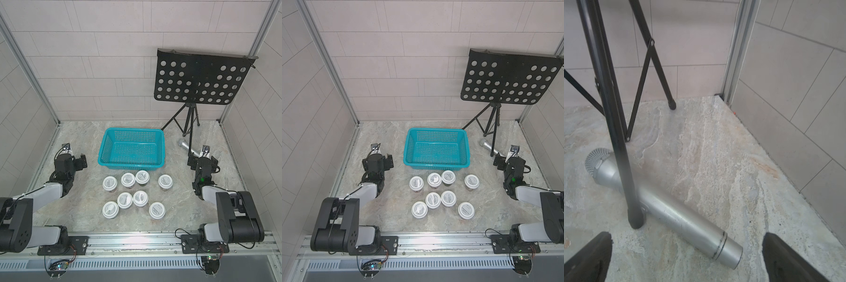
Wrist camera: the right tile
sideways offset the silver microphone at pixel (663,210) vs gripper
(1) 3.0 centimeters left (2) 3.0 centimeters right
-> 1
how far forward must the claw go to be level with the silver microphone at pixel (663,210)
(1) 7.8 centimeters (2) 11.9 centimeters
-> 1
